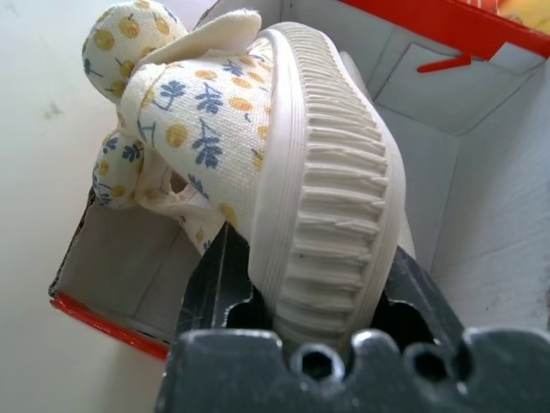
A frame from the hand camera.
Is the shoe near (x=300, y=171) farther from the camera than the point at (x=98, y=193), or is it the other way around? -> The point at (x=98, y=193)
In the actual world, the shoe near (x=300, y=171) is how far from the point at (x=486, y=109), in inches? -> Approx. 8.7 in
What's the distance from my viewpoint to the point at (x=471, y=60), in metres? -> Approx. 0.201 m
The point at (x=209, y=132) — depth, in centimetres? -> Approx. 7.2 cm
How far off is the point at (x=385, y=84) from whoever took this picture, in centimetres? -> Approx. 23.9 cm
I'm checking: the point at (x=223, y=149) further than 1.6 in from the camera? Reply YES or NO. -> YES
